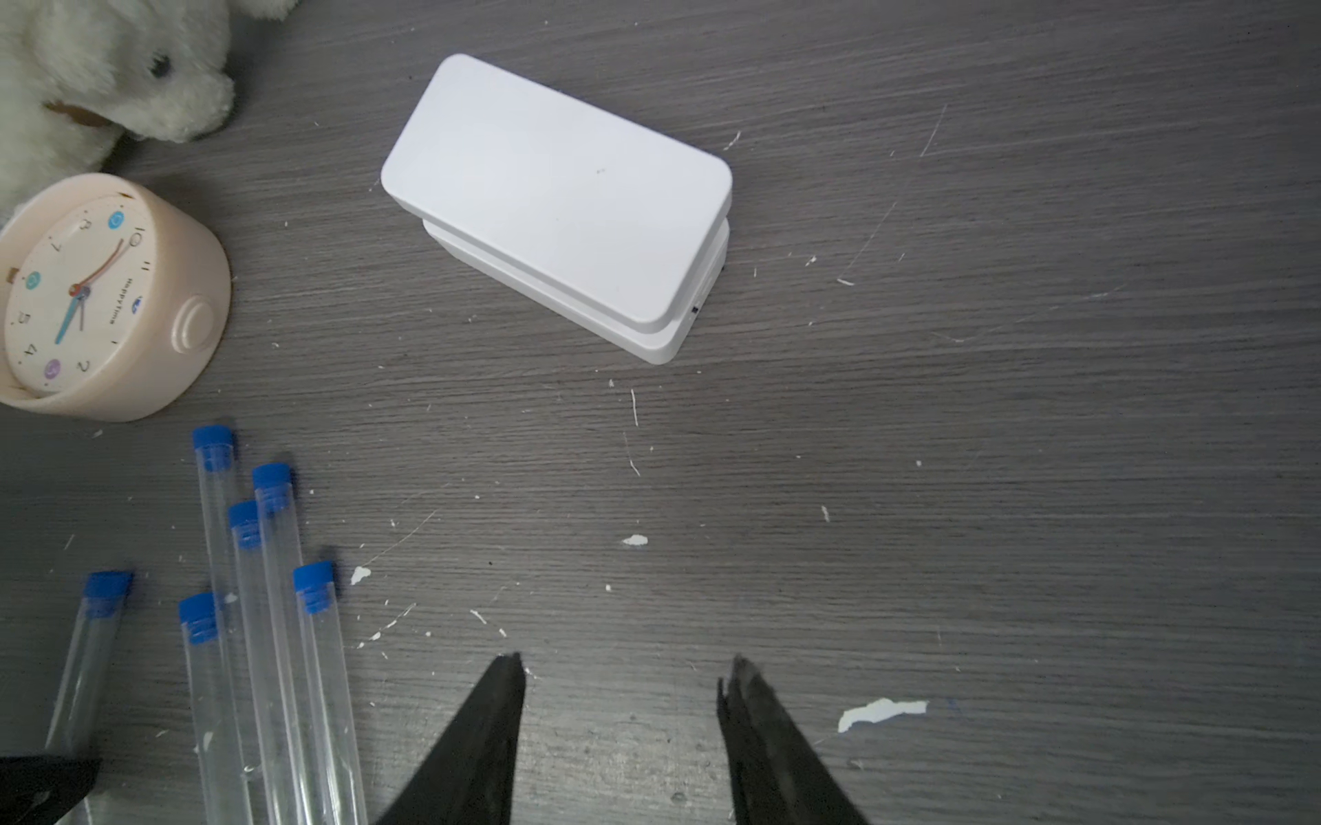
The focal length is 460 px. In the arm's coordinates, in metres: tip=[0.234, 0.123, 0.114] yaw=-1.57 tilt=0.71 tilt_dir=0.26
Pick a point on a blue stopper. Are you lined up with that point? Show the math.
Blue stopper: at (314, 577)
Spot straight below the gripper: (693, 601)
Error right in the image ≈ -0.174 m
Error up in the image ≈ 0.006 m
Image right, in the arm's axes = (cos(yaw), sin(yaw)) = (cos(-1.57), sin(-1.57)) = (0.001, -1.000)
Image up, in the arm's axes = (-sin(yaw), cos(yaw)) = (1.000, 0.001)
Move = error right × image right + error up × image up = -0.174 × (0.001, -1.000) + 0.006 × (1.000, 0.001) = (0.006, 0.174) m
Target = tip + move = (0.234, 0.123) + (0.006, 0.174) = (0.240, 0.297) m
Length of the move = √(0.006² + 0.174²) = 0.174 m
Lined up (within 0.02 m)? 0.174 ≥ 0.02, so no
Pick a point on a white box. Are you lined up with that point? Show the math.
White box: at (571, 201)
Spot straight below the gripper: (693, 601)
Error right in the image ≈ -0.038 m
Error up in the image ≈ 0.142 m
Image right, in the arm's axes = (cos(yaw), sin(yaw)) = (cos(-1.57), sin(-1.57)) = (0.001, -1.000)
Image up, in the arm's axes = (-sin(yaw), cos(yaw)) = (1.000, 0.001)
Move = error right × image right + error up × image up = -0.038 × (0.001, -1.000) + 0.142 × (1.000, 0.001) = (0.142, 0.038) m
Target = tip + move = (0.234, 0.123) + (0.142, 0.038) = (0.376, 0.161) m
Length of the move = √(0.142² + 0.038²) = 0.147 m
Lined up (within 0.02 m)? 0.147 ≥ 0.02, so no
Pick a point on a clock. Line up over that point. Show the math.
Clock: at (112, 267)
Spot straight below the gripper: (693, 601)
Error right in the image ≈ -0.293 m
Error up in the image ≈ 0.149 m
Image right, in the arm's axes = (cos(yaw), sin(yaw)) = (cos(-1.57), sin(-1.57)) = (0.001, -1.000)
Image up, in the arm's axes = (-sin(yaw), cos(yaw)) = (1.000, 0.001)
Move = error right × image right + error up × image up = -0.293 × (0.001, -1.000) + 0.149 × (1.000, 0.001) = (0.149, 0.293) m
Target = tip + move = (0.234, 0.123) + (0.149, 0.293) = (0.383, 0.416) m
Length of the move = √(0.149² + 0.293²) = 0.329 m
Lined up already (within 0.02 m)? 0.329 ≥ 0.02, so no
